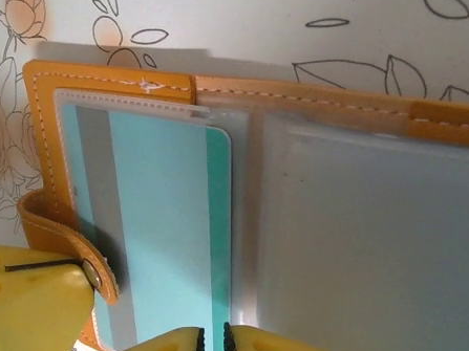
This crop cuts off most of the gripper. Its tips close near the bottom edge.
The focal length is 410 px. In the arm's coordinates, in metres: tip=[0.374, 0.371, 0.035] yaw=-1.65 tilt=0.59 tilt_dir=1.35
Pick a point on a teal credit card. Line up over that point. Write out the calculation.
Teal credit card: at (151, 177)
Where the gripper would land: (238, 318)
Error right in the picture ≈ -0.025 m
Error up in the picture ≈ 0.033 m
Picture right, in the arm's axes = (cos(yaw), sin(yaw)) = (cos(-1.65), sin(-1.65)) = (-0.079, -0.997)
Picture up, in the arm's axes = (-sin(yaw), cos(yaw)) = (0.997, -0.079)
Move = error right · picture right + error up · picture up = -0.025 · (-0.079, -0.997) + 0.033 · (0.997, -0.079) = (0.035, 0.022) m
New position = tip + move = (0.374, 0.371) + (0.035, 0.022) = (0.409, 0.393) m
Distance to move = √(0.035² + 0.022²) = 0.041 m
Lined up before the move (within 0.02 m)? 0.041 ≥ 0.02, so no
